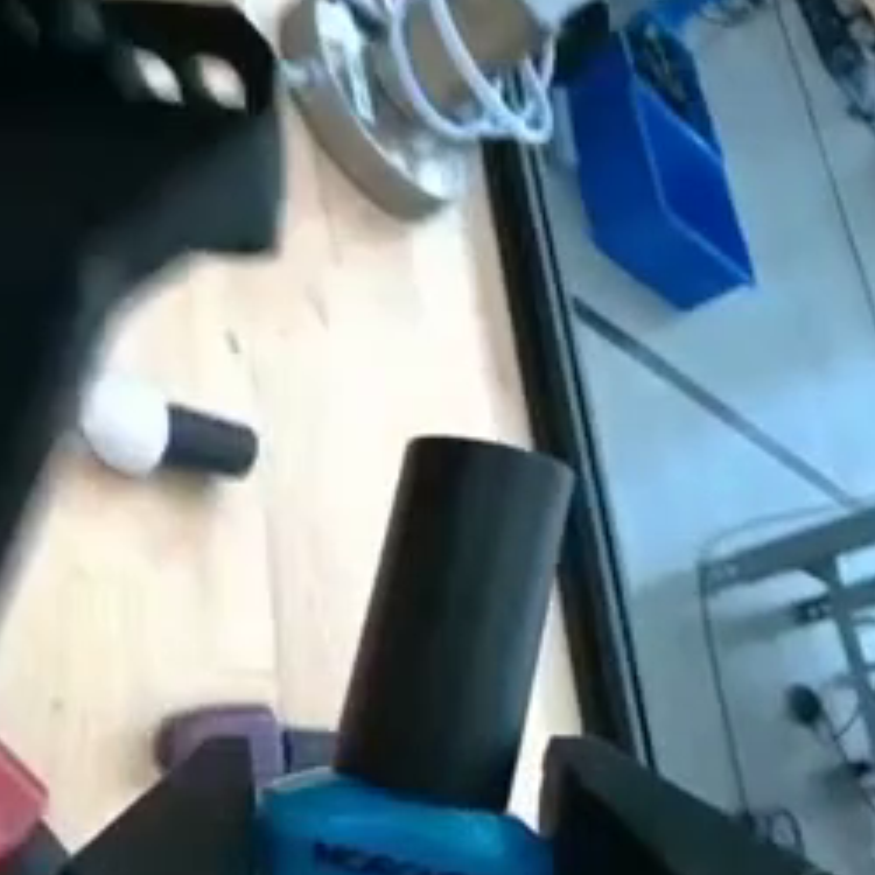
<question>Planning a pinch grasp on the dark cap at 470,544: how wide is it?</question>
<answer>1.4 centimetres.</answer>
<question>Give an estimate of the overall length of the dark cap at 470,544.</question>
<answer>3.0 centimetres.</answer>
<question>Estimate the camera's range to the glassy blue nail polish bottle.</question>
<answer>8.9 centimetres.</answer>
